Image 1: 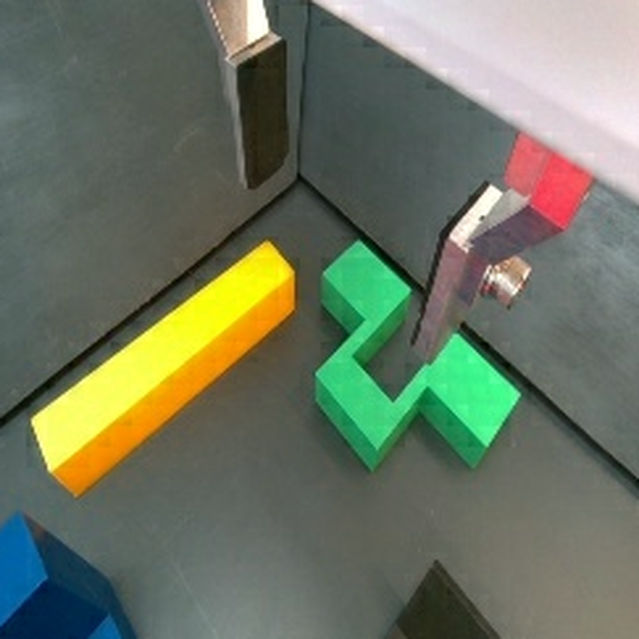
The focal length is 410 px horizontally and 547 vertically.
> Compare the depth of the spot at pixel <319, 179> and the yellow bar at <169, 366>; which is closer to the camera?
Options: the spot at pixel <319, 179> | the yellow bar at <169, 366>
the yellow bar at <169, 366>
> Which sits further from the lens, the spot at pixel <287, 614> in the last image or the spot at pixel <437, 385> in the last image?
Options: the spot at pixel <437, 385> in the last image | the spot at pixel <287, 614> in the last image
the spot at pixel <437, 385> in the last image
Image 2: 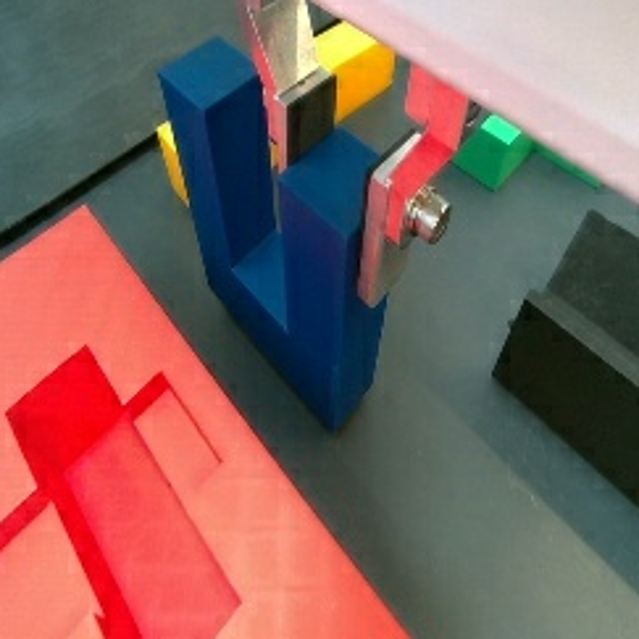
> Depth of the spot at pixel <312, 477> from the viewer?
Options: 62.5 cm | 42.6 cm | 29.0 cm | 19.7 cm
19.7 cm
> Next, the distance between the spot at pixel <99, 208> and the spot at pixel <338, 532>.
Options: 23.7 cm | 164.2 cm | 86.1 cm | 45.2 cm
23.7 cm
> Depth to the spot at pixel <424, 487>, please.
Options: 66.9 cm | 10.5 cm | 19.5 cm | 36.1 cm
19.5 cm
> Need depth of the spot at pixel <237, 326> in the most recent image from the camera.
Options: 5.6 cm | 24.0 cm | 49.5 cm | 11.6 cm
24.0 cm
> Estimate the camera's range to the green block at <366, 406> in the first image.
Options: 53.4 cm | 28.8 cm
28.8 cm
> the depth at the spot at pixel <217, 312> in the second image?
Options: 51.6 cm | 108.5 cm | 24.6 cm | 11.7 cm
24.6 cm
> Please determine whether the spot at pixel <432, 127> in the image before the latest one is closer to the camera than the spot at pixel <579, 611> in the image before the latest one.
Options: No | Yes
No
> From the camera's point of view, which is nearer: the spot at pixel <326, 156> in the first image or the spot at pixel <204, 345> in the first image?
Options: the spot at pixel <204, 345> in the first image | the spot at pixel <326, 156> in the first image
the spot at pixel <204, 345> in the first image
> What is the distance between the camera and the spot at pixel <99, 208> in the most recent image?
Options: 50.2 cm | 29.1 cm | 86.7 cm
29.1 cm
